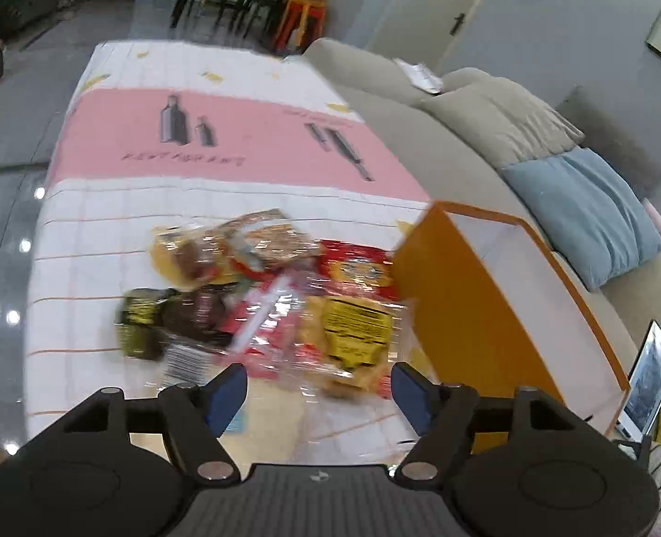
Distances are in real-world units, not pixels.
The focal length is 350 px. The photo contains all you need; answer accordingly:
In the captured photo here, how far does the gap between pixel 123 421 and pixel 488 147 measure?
1092 mm

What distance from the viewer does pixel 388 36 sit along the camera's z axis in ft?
7.381

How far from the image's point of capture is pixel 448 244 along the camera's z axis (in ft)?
1.046

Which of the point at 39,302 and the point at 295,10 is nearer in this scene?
the point at 39,302

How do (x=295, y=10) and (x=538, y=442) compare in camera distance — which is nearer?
(x=538, y=442)

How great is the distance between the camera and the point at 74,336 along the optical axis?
0.208m

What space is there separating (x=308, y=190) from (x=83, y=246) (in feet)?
0.954

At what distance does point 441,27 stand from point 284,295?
2.995m

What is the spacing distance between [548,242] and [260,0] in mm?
3306

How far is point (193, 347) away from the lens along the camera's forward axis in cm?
21.9

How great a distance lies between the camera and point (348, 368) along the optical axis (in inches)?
10.27

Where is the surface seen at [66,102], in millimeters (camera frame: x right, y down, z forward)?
(-1097, -723, 1021)

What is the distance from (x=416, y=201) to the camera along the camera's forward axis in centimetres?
57.5

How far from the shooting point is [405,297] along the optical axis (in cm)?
37.2

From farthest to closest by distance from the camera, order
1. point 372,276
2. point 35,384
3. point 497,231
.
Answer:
1. point 497,231
2. point 372,276
3. point 35,384

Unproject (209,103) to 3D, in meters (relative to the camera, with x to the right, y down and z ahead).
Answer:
(-0.208, -0.291, 0.532)

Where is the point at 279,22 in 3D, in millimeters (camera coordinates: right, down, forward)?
(-400, -2076, 2359)

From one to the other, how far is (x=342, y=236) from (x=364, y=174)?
0.620ft

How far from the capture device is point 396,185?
0.583 m

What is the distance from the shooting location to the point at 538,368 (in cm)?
23.6

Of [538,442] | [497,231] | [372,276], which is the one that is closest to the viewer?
[538,442]

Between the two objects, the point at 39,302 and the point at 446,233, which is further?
the point at 446,233

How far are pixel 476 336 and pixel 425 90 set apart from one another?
116.6 cm
